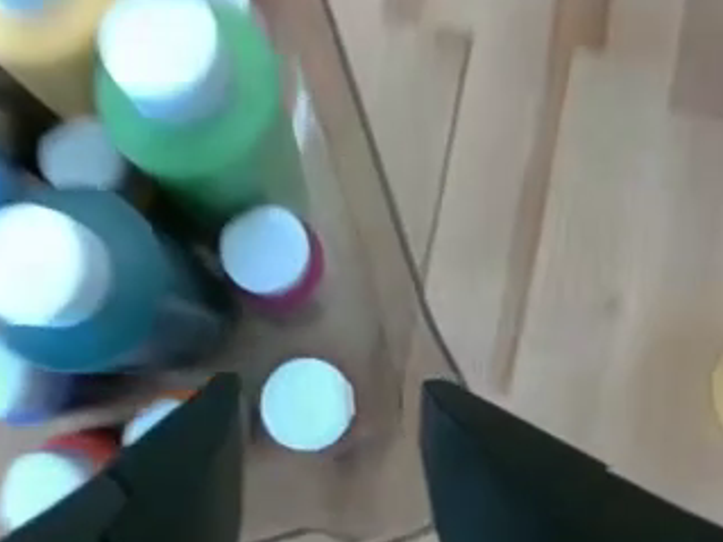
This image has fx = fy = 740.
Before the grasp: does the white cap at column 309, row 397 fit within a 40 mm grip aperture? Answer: Yes
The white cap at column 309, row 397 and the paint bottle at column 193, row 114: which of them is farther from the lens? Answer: The white cap is farther.
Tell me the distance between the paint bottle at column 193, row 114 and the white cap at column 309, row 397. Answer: My estimate is 8.8 cm.
